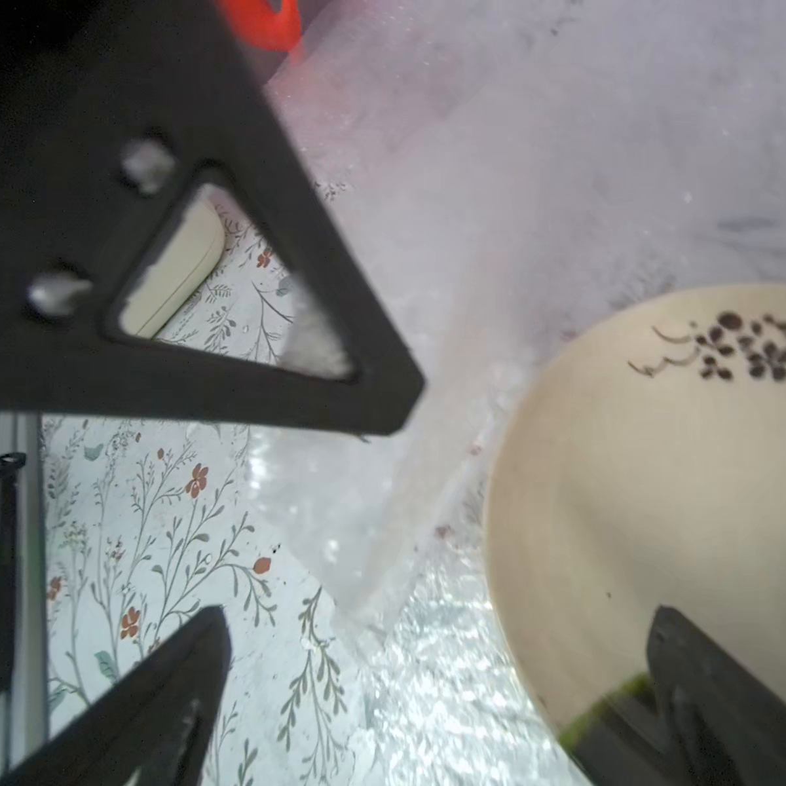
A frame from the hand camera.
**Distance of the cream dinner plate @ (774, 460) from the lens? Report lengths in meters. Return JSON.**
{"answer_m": 0.145}

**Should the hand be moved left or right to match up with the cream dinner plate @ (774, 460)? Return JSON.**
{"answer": "right"}

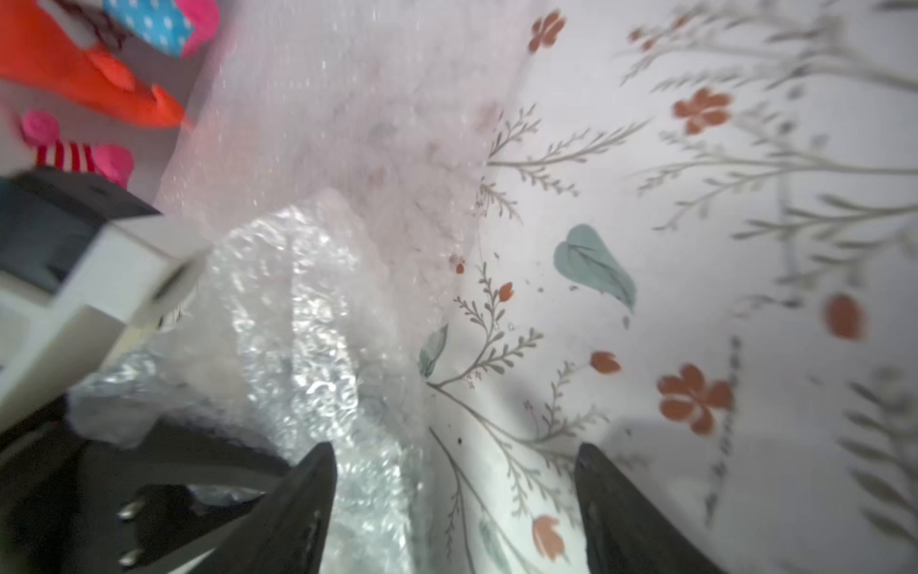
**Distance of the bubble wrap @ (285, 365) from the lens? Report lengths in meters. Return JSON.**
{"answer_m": 0.120}

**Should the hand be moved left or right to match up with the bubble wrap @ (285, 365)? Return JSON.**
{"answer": "left"}

